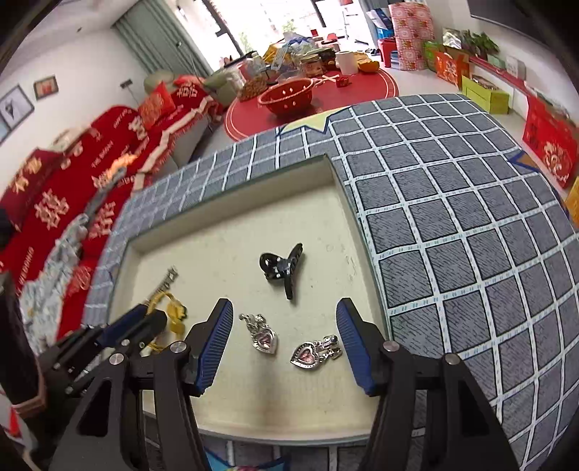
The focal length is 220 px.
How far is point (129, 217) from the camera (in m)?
0.39
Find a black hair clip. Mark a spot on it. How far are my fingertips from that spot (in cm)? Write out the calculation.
Where the fingertips would meet: at (285, 309), depth: about 12.9 cm
Black hair clip: at (276, 267), depth: about 16.1 cm
Forward = object depth - fingertip depth = 16.1 - 12.9 = 3.2 cm
Right of the fingertips: about -0.6 cm
Down from the fingertips: about -2.2 cm
Total distance = sqrt(forward^2 + right^2 + down^2) = sqrt(3.2^2 + (-0.6)^2 + (-2.2)^2) = 3.9 cm
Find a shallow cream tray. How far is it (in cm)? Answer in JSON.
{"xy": [262, 398], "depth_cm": 12.9}
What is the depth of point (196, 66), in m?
2.09
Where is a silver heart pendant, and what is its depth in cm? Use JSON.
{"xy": [264, 339], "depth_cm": 14.8}
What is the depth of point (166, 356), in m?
0.07
